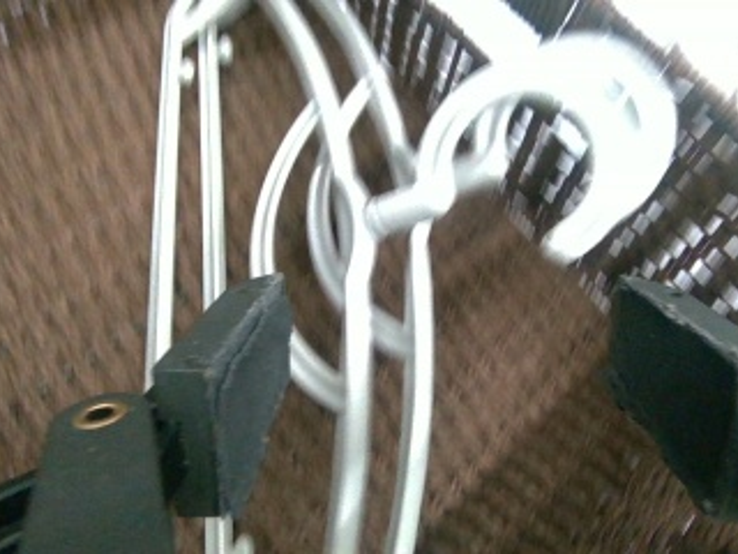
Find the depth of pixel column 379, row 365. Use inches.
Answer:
9.0 inches
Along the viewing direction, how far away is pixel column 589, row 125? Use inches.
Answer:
6.3 inches
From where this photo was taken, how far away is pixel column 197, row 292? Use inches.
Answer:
9.1 inches
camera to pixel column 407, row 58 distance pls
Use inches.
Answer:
10.1 inches
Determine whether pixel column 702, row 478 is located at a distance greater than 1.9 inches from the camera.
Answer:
Yep
